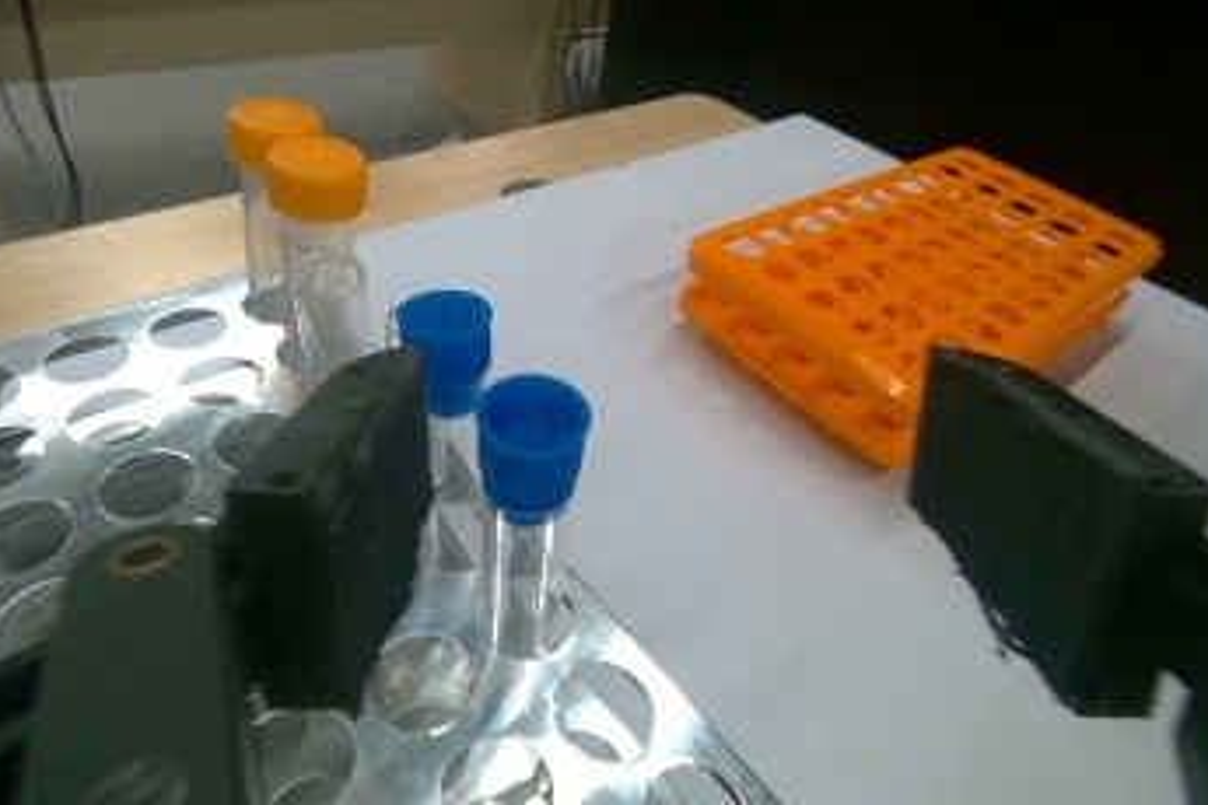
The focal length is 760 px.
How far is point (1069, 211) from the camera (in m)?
0.40
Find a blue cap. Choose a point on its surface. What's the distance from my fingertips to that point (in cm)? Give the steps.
Where the fingertips would meet: pixel (662, 398), depth: about 11.2 cm
Blue cap: pixel (442, 320), depth: about 12.3 cm
Ahead = object depth - fingertip depth = 12.3 - 11.2 = 1.1 cm
Right of the fingertips: about -3.4 cm
Down from the fingertips: about -1.2 cm
Distance = sqrt(ahead^2 + right^2 + down^2) = sqrt(1.1^2 + (-3.4)^2 + (-1.2)^2) = 3.8 cm
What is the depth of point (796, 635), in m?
0.24
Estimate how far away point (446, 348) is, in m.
0.12
